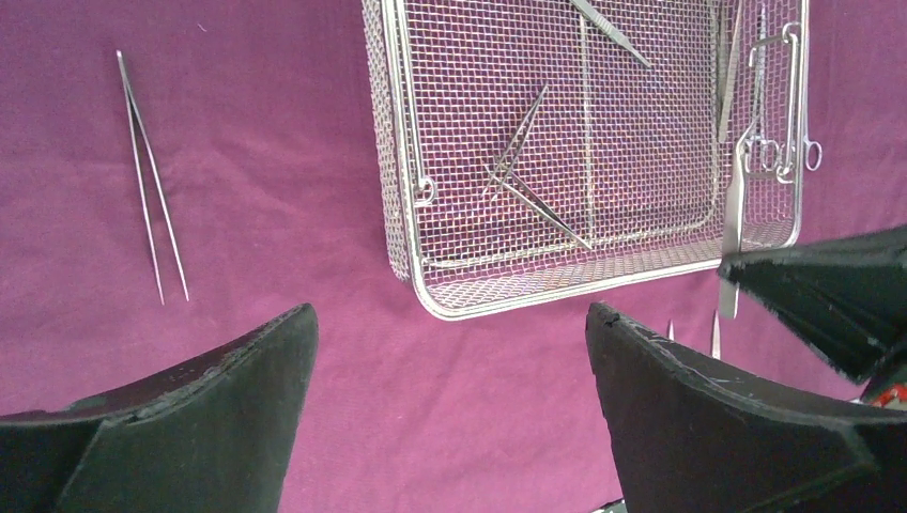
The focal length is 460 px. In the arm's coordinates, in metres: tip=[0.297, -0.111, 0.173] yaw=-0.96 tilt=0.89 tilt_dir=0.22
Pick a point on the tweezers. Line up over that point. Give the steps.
Tweezers: at (127, 88)
Going straight down, the gripper lands at: (348, 268)
Gap right in the image ≈ -0.113 m
Gap up in the image ≈ 0.100 m
Image right, in the arm's axes = (cos(yaw), sin(yaw)) = (cos(-0.96), sin(-0.96)) = (0.574, -0.819)
Image up, in the arm's axes = (-sin(yaw), cos(yaw)) = (0.819, 0.574)
Move = gap right × image right + gap up × image up = -0.113 × (0.574, -0.819) + 0.100 × (0.819, 0.574) = (0.017, 0.150) m
Goal = tip + move = (0.297, -0.111) + (0.017, 0.150) = (0.314, 0.039) m
Distance to move = √(0.017² + 0.150²) = 0.151 m
Lined up already (within 0.02 m)? 0.151 ≥ 0.02, so no
